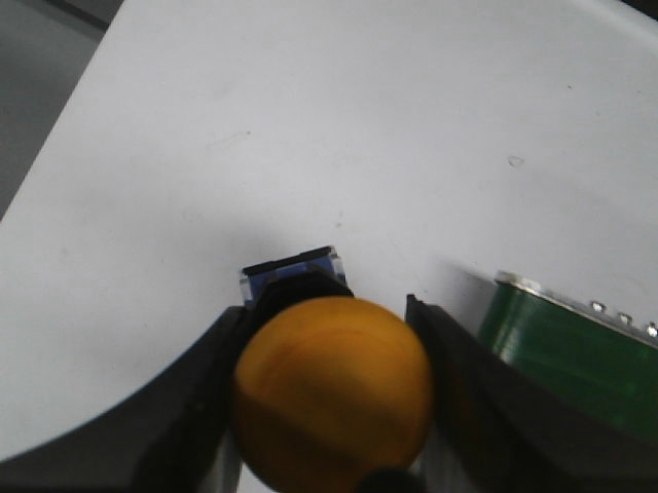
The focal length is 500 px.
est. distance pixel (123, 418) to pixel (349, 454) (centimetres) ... 3.9
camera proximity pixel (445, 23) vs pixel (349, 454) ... pixel (349, 454)
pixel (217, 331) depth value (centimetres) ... 10.8
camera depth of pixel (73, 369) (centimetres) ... 25.9
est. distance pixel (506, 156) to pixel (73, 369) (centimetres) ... 26.0
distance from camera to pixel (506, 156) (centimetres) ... 29.2
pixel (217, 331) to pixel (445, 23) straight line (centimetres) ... 24.8
